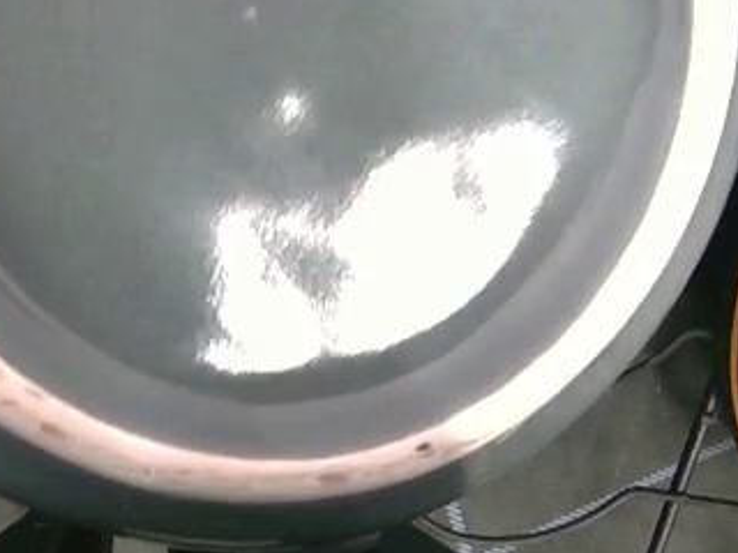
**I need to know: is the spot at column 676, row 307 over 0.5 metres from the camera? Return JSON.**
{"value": false}

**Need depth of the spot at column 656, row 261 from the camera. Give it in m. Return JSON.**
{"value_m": 0.093}

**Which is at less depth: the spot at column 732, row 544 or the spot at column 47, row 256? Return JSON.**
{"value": "spot at column 47, row 256"}

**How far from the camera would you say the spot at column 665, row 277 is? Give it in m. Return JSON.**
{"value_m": 0.094}

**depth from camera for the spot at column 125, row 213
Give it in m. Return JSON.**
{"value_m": 0.078}

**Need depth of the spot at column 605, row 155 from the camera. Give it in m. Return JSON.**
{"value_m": 0.091}

